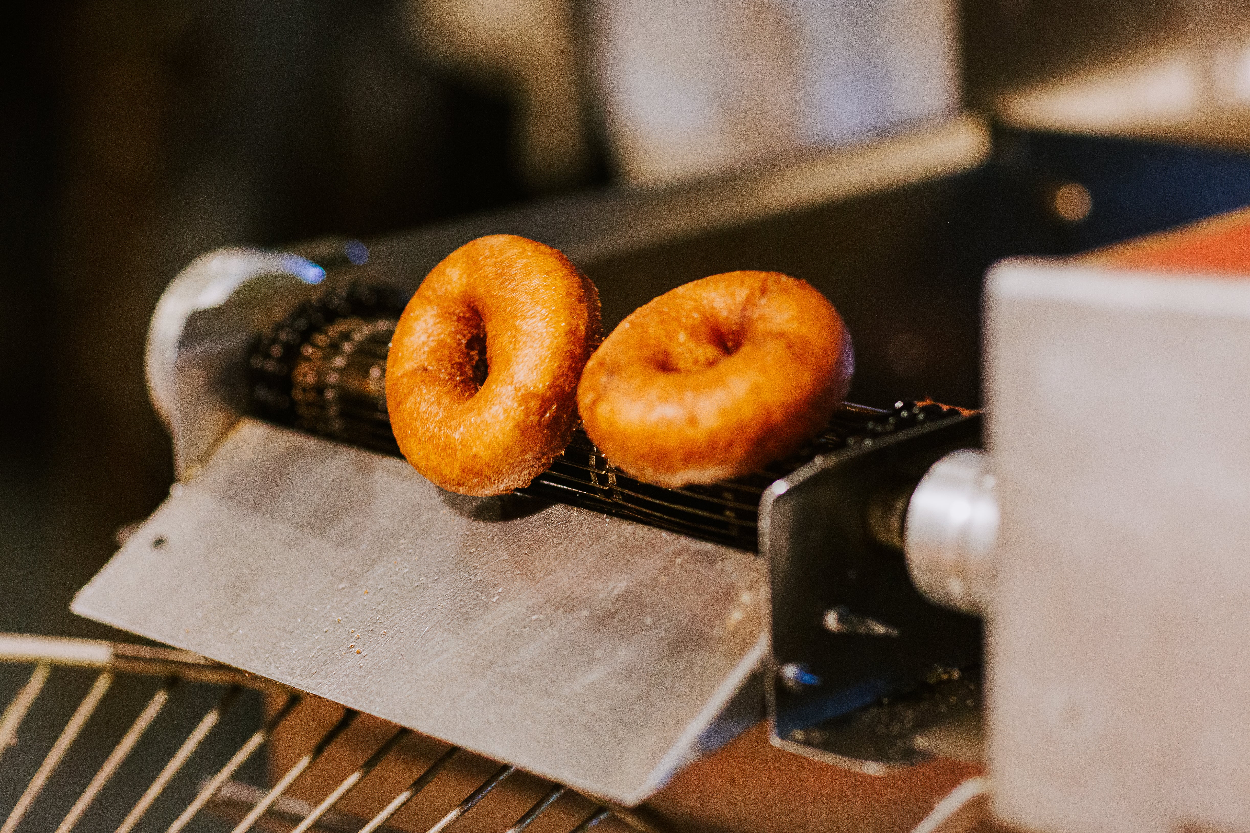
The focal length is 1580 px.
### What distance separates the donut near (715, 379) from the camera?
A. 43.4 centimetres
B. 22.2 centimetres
A

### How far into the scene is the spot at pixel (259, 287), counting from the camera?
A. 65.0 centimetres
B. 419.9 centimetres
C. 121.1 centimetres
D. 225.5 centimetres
A

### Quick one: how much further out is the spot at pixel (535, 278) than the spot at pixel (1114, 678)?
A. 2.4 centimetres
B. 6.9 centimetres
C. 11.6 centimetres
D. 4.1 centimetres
C

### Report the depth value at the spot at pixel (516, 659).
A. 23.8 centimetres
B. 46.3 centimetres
B

